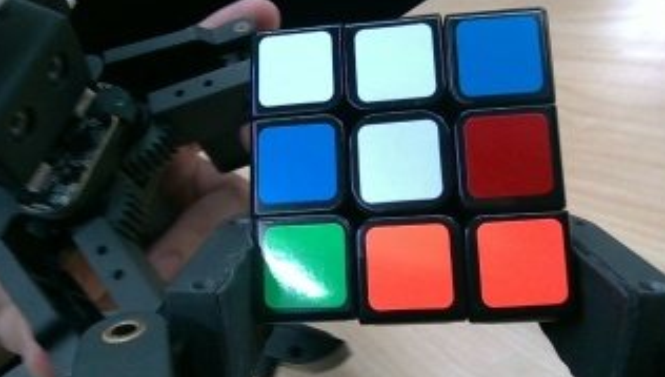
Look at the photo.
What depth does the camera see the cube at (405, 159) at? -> 0.088m
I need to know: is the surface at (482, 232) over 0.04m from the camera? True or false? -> true
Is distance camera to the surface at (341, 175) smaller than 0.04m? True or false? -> false
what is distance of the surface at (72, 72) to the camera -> 0.137m
